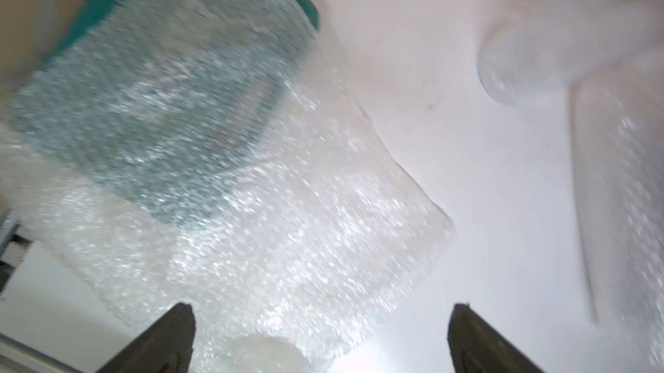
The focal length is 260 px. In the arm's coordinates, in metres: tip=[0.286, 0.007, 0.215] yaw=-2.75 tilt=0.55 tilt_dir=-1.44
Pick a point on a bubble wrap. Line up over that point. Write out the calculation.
Bubble wrap: pixel (187, 156)
Where the gripper would land: (293, 229)
Offset right in the picture ≈ -0.097 m
Offset up in the picture ≈ 0.070 m
Picture right, in the arm's axes = (cos(yaw), sin(yaw)) = (cos(-2.75), sin(-2.75)) = (-0.924, -0.382)
Picture up, in the arm's axes = (-sin(yaw), cos(yaw)) = (0.382, -0.924)
Move = offset right * picture right + offset up * picture up = -0.097 * (-0.924, -0.382) + 0.070 * (0.382, -0.924) = (0.116, -0.028) m
New position = tip + move = (0.286, 0.007) + (0.116, -0.028) = (0.402, -0.021) m
Distance to move = sqrt(0.116^2 + (-0.028)^2) = 0.119 m
Lined up to begin with (within 0.02 m)? 0.119 >= 0.02, so no
